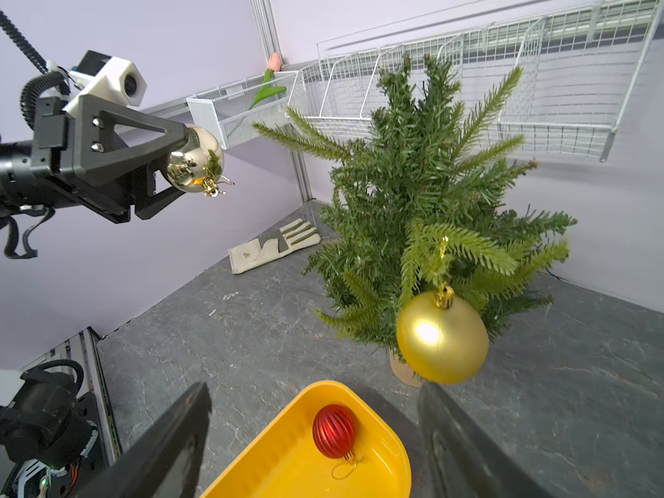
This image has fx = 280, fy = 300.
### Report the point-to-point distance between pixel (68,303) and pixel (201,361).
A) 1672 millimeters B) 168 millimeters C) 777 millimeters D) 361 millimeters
D

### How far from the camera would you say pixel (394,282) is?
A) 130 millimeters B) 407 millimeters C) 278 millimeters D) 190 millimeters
C

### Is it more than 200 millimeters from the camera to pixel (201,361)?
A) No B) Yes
B

